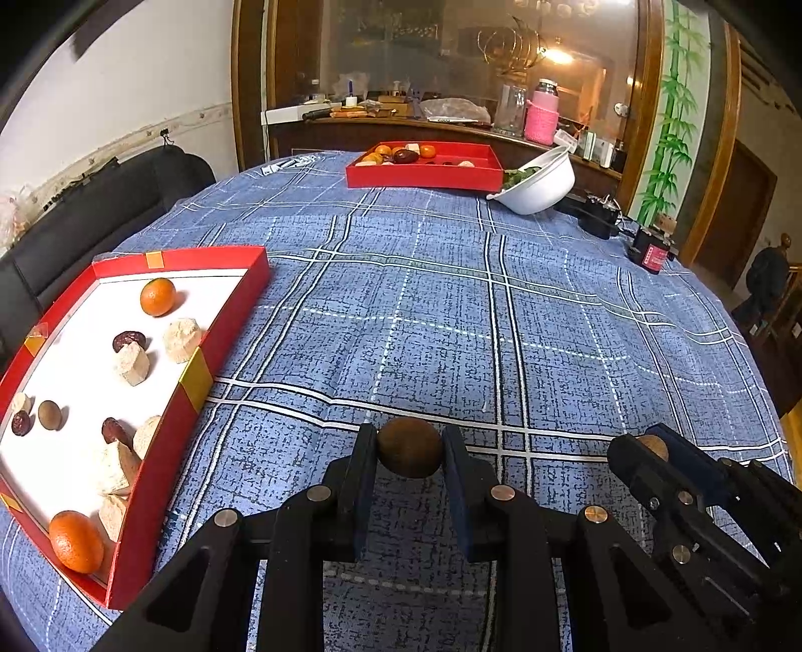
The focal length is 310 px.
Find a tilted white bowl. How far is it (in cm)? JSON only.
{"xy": [544, 186], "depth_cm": 31.1}
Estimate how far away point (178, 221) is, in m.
0.33
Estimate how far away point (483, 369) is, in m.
0.18
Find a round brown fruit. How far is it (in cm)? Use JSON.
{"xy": [410, 448], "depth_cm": 10.6}
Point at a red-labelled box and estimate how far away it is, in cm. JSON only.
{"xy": [652, 254], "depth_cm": 30.8}
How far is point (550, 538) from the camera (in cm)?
6.3
